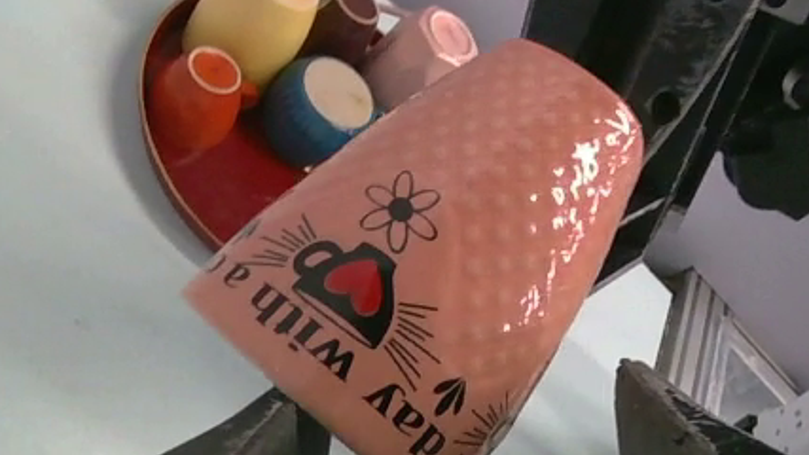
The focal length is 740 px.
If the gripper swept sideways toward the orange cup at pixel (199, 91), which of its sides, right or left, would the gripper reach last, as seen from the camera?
left
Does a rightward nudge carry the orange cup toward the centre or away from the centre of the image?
toward the centre
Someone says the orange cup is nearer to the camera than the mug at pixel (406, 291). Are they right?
no
